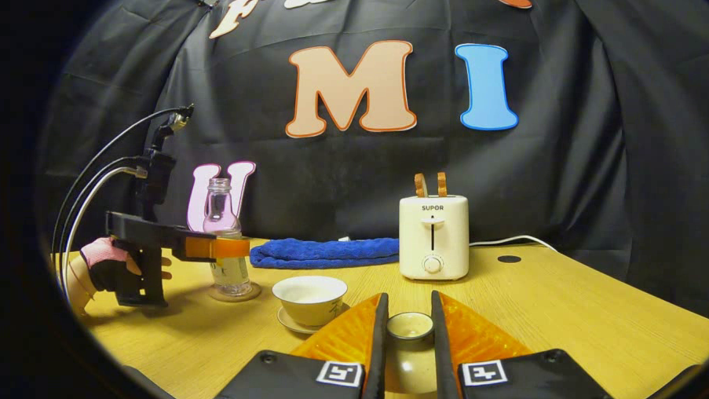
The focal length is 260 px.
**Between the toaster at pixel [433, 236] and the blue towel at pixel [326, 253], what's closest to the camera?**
the toaster

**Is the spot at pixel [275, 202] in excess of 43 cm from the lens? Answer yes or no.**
yes

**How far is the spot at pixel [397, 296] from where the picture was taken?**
around 37.4 cm

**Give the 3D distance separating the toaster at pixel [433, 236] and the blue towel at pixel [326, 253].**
around 26.1 cm

